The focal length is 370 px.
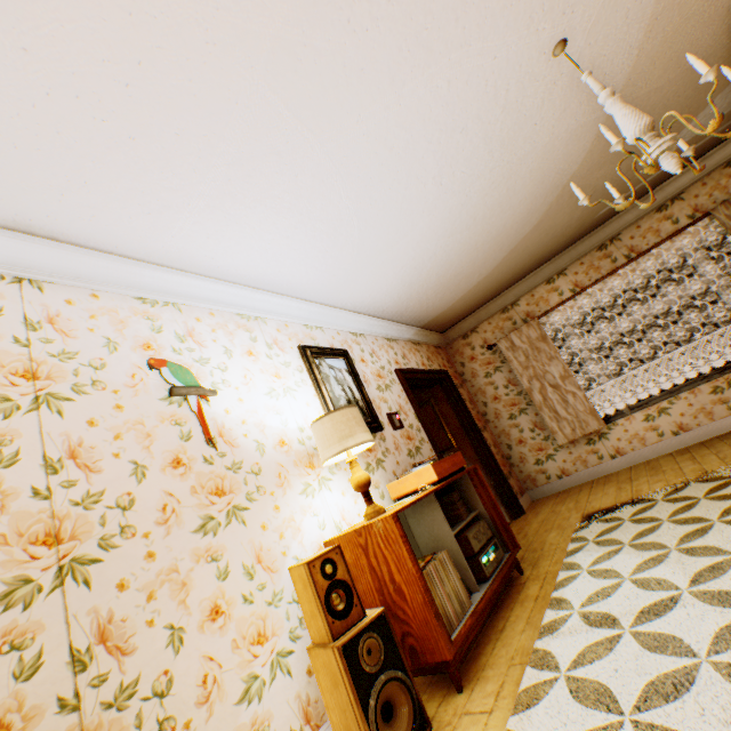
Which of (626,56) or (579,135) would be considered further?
(579,135)

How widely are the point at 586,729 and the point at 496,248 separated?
4.46 meters

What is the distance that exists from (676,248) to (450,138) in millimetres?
4225

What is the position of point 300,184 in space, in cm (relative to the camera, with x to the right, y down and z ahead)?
(-45, -127, 257)

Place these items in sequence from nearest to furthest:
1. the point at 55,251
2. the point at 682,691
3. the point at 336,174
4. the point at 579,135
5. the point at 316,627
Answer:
the point at 682,691 → the point at 316,627 → the point at 55,251 → the point at 336,174 → the point at 579,135

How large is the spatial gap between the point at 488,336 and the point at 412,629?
512 cm

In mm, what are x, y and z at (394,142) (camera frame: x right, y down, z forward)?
(206, -1577, 2582)

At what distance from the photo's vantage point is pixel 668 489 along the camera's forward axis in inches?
141

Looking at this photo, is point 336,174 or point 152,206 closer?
point 152,206

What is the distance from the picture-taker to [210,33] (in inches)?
64.9

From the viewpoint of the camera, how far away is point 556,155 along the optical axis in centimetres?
350

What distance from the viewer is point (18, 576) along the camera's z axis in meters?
1.46

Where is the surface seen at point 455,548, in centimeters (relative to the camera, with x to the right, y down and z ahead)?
(68, 138, 275)

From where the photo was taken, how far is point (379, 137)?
2.50m

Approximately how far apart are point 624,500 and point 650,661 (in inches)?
109

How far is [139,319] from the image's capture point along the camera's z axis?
97.0 inches

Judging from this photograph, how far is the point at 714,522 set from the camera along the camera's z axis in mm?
2488

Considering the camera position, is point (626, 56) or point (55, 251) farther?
point (626, 56)

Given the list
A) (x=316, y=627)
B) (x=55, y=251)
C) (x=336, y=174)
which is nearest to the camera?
(x=316, y=627)

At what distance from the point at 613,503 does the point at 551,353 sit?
96.8 inches

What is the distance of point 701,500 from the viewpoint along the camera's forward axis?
291cm

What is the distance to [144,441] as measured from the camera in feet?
6.80

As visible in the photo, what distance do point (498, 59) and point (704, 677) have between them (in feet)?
10.9
